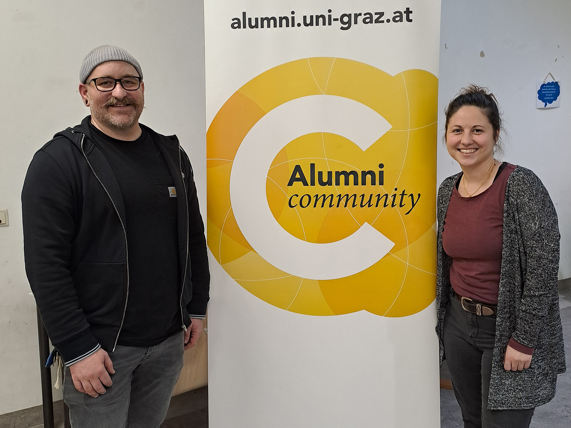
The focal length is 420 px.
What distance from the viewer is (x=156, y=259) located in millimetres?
1391

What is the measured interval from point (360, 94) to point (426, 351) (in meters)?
1.05

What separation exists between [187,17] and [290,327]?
1.84 meters

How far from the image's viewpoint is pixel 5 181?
205 centimetres

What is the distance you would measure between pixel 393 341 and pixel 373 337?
0.26 ft

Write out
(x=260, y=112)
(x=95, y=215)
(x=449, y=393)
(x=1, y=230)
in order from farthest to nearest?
(x=449, y=393), (x=1, y=230), (x=260, y=112), (x=95, y=215)

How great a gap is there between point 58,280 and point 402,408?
53.8 inches

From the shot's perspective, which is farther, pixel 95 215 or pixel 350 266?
pixel 350 266

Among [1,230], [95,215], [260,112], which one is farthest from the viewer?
[1,230]

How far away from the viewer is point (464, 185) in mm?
1479

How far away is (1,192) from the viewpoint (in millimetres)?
2040

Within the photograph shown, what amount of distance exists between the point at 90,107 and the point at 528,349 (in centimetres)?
159

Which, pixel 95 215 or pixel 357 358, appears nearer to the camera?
pixel 95 215

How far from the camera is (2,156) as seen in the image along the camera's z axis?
203 centimetres

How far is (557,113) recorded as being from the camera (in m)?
3.59

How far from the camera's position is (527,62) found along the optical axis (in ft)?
11.0

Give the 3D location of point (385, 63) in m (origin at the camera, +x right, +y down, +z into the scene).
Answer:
(0.38, -0.58, 1.60)

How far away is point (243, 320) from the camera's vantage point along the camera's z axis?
174 centimetres

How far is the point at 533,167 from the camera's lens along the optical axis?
3.59 meters

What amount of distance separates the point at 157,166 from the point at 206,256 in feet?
1.42

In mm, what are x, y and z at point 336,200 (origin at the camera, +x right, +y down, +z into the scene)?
(206, -54, 1669)

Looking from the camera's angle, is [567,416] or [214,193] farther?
[567,416]

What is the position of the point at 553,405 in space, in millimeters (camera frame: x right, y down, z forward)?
(1572, 1127, 2440)
